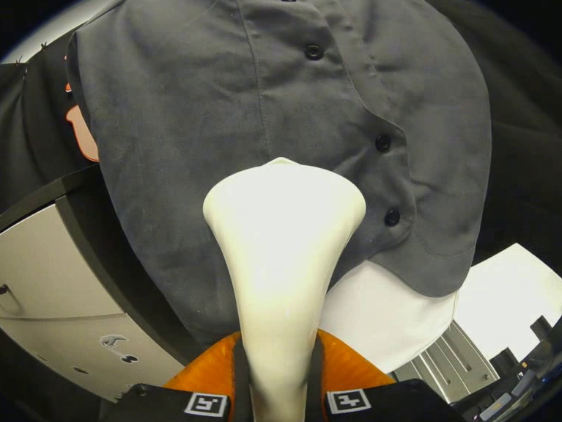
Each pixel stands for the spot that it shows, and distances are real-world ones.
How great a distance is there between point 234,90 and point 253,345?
0.639 feet

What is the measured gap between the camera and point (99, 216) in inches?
7.12

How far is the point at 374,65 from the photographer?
0.557ft

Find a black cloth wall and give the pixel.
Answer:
(535, 130)

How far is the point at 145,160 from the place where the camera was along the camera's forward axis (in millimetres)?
158

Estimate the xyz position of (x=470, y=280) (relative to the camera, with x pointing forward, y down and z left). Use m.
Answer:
(0.546, 0.227, -0.599)

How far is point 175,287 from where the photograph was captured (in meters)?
0.177

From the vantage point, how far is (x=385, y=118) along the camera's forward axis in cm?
18.1

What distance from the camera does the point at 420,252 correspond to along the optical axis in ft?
0.717

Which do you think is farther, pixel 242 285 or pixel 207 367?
pixel 242 285

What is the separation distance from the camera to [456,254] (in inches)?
8.59

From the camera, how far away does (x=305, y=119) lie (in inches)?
6.88

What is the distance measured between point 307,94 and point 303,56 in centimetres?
4.1

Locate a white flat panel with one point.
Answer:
(510, 296)

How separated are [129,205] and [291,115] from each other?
0.149 m

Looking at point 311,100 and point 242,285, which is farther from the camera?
point 311,100

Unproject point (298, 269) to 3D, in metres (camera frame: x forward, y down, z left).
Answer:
(0.114, 0.033, -0.009)

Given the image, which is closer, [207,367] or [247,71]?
[207,367]

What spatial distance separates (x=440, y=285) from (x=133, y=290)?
1.133ft
